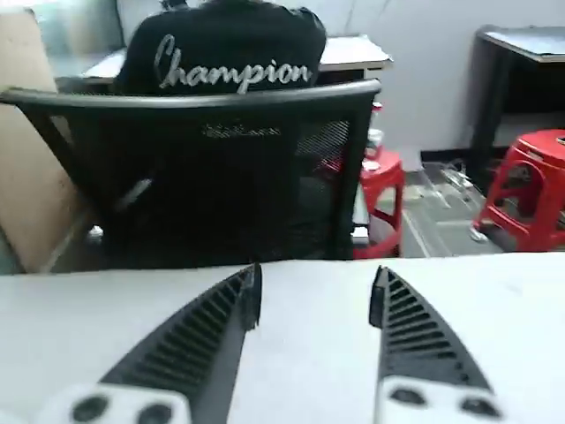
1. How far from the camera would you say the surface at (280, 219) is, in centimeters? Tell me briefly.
Relative to the camera, the surface at (280, 219) sits at a depth of 63.7 cm.
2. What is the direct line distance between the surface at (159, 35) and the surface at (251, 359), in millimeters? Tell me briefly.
The surface at (159, 35) and the surface at (251, 359) sit about 592 mm from each other.
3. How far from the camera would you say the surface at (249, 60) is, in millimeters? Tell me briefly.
The distance between the lens and the surface at (249, 60) is 721 mm.
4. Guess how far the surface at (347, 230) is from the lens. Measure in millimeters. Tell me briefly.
Along the camera's viewing axis, the surface at (347, 230) is 651 mm out.
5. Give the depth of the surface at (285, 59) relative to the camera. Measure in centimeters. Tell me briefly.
Seen from the camera, the surface at (285, 59) lies at a depth of 73.6 cm.
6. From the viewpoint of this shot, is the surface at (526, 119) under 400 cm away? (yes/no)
yes
